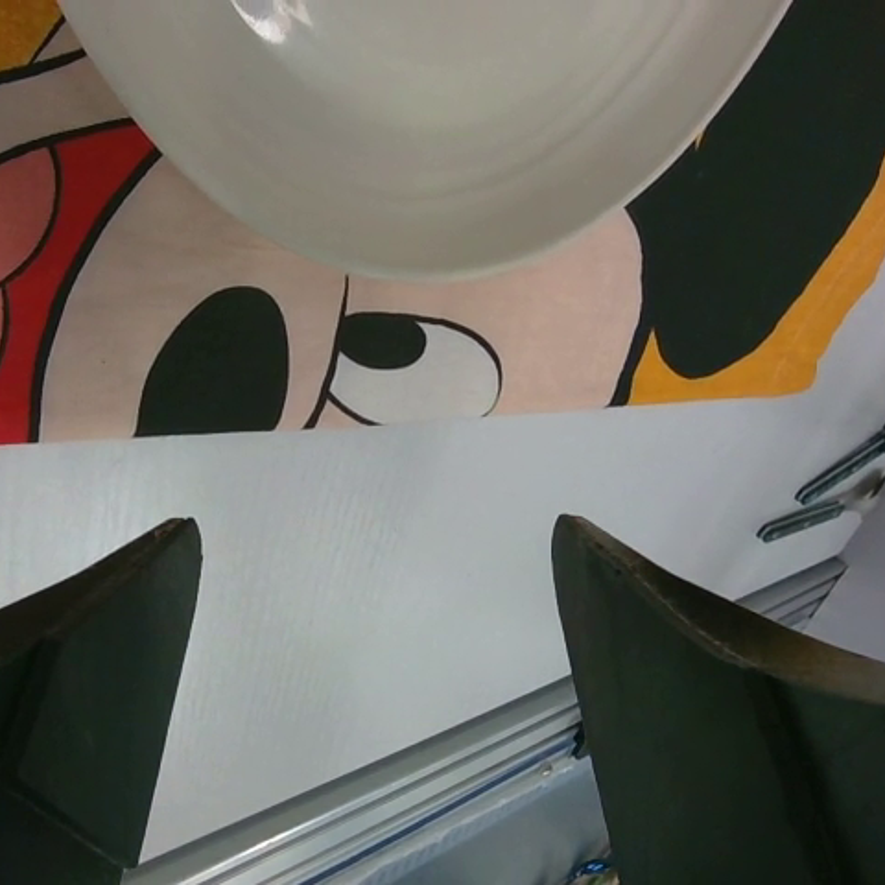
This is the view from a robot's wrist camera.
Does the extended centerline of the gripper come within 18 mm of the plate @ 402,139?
no
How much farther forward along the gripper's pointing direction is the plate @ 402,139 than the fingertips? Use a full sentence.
The axial distance from the jaws to the plate @ 402,139 is 3.3 in.
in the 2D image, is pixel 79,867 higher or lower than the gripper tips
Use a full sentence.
Pixel 79,867 is lower in the 2D image.
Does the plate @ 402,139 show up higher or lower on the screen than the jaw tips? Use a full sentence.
In the image, the plate @ 402,139 appears higher than the jaw tips.
